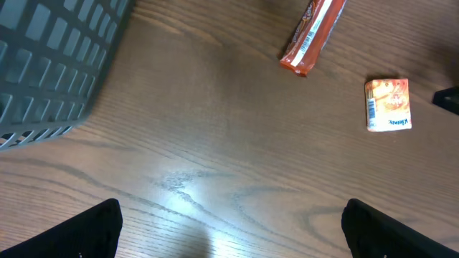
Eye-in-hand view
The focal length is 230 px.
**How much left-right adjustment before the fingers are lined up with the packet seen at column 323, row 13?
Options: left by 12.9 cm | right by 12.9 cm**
right by 12.9 cm

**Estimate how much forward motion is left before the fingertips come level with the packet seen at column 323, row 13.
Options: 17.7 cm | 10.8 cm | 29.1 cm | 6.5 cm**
29.1 cm

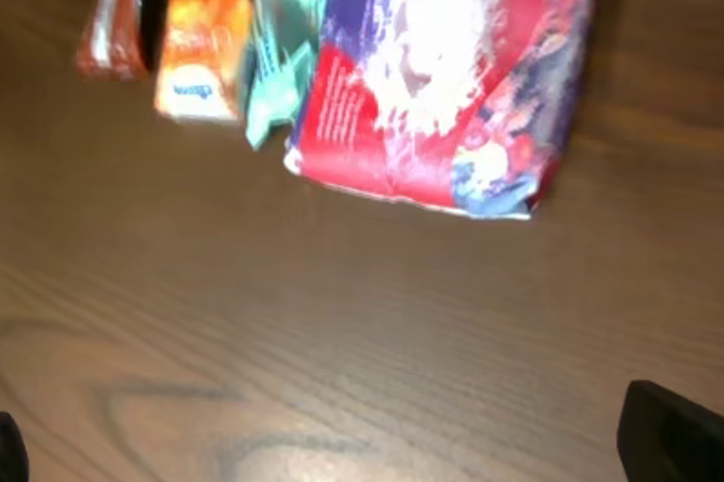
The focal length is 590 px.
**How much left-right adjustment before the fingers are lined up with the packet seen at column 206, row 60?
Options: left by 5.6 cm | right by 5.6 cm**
left by 5.6 cm

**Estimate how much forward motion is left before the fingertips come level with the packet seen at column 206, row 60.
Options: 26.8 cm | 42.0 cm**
26.8 cm

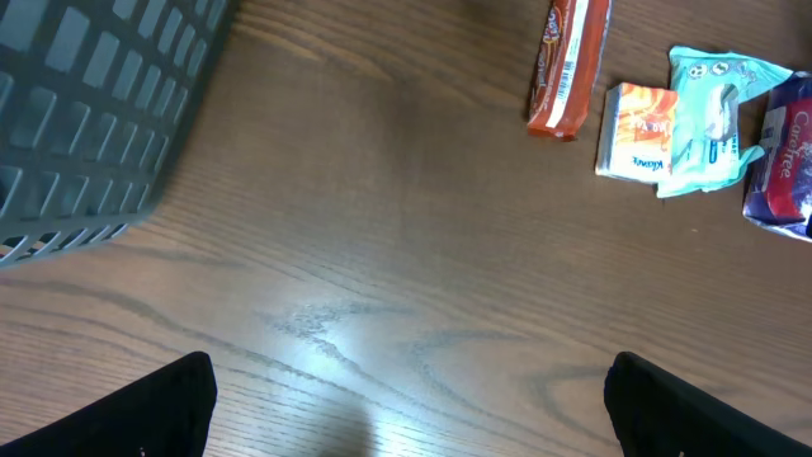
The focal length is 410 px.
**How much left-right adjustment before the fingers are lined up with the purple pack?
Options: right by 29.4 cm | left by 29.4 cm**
right by 29.4 cm

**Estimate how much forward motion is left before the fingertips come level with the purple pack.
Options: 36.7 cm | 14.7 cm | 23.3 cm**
23.3 cm

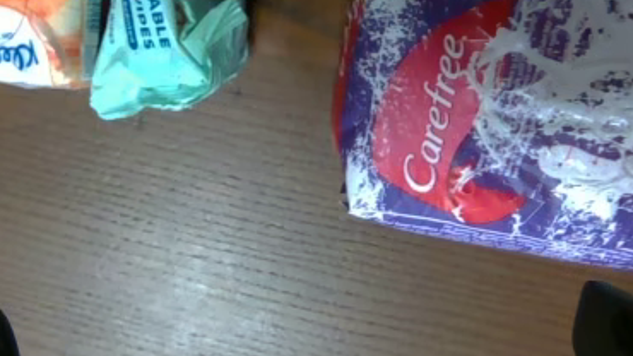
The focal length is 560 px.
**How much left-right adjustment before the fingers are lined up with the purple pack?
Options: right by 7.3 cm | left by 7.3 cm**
right by 7.3 cm

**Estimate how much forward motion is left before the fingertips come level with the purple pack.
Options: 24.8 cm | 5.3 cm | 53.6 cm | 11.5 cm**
5.3 cm

